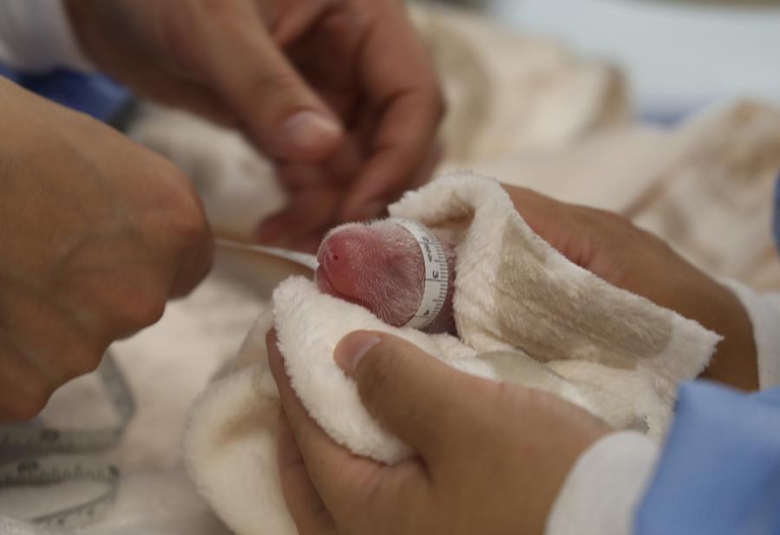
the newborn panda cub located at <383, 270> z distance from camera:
40 cm
